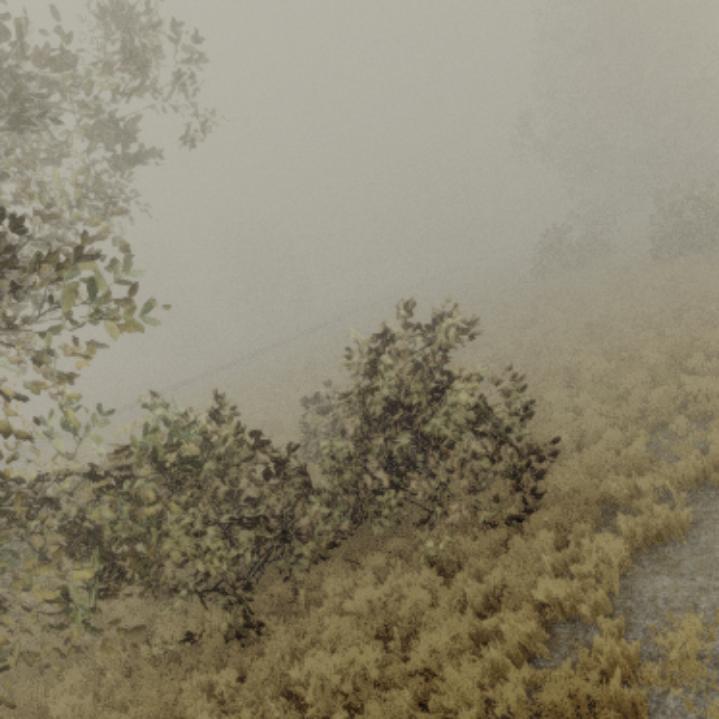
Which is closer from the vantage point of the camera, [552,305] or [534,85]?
[552,305]

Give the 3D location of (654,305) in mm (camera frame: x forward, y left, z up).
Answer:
(20052, -9561, 1699)

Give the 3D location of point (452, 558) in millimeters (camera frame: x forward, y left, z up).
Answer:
(8811, -1340, -2896)

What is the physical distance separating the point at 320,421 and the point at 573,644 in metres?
8.97

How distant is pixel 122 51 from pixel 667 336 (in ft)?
44.1

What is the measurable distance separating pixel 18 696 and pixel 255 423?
15.4 m

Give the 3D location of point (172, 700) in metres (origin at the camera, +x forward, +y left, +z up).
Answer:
(7.47, 2.32, -4.24)

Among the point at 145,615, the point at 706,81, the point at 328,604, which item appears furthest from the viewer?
the point at 706,81

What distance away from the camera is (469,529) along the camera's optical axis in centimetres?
943

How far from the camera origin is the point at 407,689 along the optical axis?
23.0ft

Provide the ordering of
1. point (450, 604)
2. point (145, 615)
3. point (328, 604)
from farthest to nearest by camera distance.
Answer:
point (145, 615) → point (328, 604) → point (450, 604)

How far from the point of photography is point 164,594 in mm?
10169

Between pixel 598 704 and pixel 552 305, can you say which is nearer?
pixel 598 704

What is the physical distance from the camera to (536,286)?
3461 cm

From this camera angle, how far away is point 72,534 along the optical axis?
26.6 feet

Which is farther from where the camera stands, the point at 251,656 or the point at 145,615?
the point at 145,615

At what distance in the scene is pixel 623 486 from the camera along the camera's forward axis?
900 centimetres

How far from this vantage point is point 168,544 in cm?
777

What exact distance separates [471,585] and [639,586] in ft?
6.68

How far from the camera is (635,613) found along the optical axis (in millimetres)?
6740
